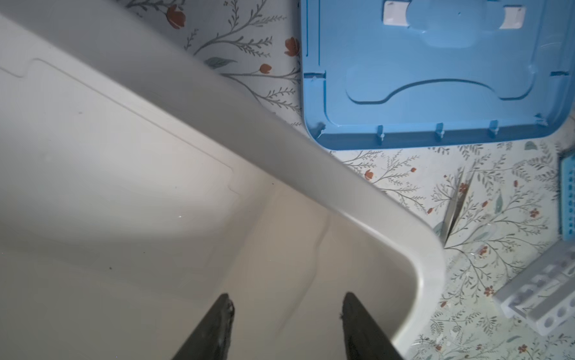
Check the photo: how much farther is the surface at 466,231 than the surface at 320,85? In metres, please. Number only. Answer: 0.084
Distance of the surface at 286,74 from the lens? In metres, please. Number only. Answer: 0.217
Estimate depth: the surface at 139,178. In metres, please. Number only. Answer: 0.210
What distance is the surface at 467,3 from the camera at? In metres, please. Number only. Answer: 0.226
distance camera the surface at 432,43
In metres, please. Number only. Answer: 0.230
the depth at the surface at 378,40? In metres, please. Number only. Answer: 0.220
